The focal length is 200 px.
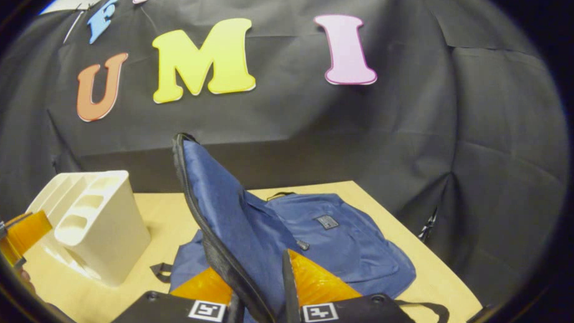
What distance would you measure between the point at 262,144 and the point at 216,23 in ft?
1.682

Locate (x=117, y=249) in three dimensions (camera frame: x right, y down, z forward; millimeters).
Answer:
(-304, 182, 223)

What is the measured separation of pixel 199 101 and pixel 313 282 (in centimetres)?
62.4

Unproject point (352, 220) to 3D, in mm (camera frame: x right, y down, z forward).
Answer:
(121, 119, 332)

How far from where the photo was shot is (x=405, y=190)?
668 millimetres

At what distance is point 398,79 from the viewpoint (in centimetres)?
55.5

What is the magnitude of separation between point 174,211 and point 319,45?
736 millimetres

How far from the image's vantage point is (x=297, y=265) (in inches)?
4.43

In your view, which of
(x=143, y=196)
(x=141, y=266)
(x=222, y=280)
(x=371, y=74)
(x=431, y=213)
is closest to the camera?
(x=222, y=280)

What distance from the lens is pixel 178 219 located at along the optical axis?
1.540ft

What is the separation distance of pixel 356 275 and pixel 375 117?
56.2 cm

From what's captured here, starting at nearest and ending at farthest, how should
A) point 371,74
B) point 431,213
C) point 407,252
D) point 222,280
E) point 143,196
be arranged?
point 222,280, point 407,252, point 371,74, point 143,196, point 431,213

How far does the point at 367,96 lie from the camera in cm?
57.9

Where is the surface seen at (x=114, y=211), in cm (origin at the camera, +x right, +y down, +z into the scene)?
(-30.9, 10.3, 24.6)

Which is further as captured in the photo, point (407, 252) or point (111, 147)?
point (111, 147)

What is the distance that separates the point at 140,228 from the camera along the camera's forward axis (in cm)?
32.4

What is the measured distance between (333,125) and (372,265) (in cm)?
49.0

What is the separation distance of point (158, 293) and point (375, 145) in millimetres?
714

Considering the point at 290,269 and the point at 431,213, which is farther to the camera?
the point at 431,213

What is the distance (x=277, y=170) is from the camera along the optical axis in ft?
2.168

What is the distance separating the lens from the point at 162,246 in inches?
13.59

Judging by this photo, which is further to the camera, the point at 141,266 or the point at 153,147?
the point at 153,147

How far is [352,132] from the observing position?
0.629 meters
